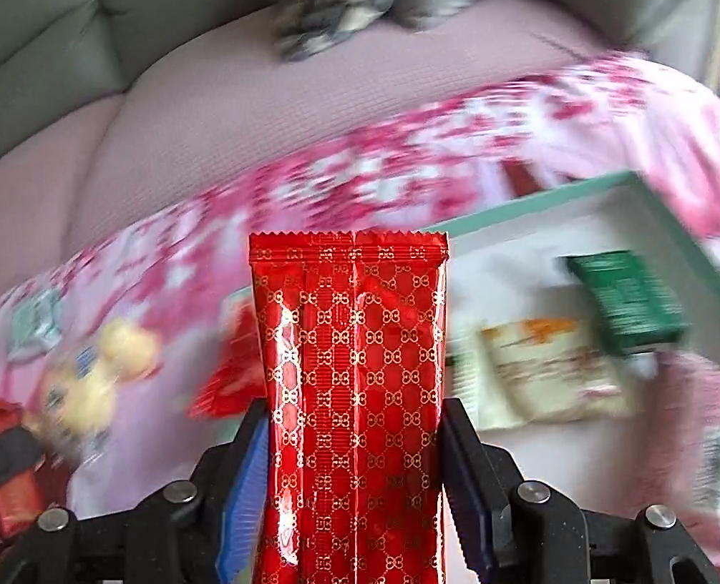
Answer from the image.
i need the depth for the point at (416, 102)
A) 22 cm B) 6 cm C) 12 cm D) 41 cm
D)
Checking: how far is the point at (502, 281) from the point at (416, 102)?
A) 50 cm B) 5 cm C) 23 cm D) 11 cm
C)
So how far is the point at (157, 91) from the point at (322, 53)?
A) 20 cm B) 32 cm
B)
Identify whichever of the point at (638, 374) and the point at (502, 281) lies farther from the camera.
A) the point at (502, 281) B) the point at (638, 374)
A)
does the point at (157, 91) sit further than 100 cm away from the lens
A) Yes B) No
B)
So which is further, the point at (528, 19) or the point at (64, 184)?
A) the point at (64, 184) B) the point at (528, 19)
A)
Along the viewing direction, how far away is the point at (322, 53)?
A) 22 cm B) 48 cm
B)
